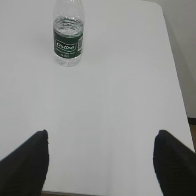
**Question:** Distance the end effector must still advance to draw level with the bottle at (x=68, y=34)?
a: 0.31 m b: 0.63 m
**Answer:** a

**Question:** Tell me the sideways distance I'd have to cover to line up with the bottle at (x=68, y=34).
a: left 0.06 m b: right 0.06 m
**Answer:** a

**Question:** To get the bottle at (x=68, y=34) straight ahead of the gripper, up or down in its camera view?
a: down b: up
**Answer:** b

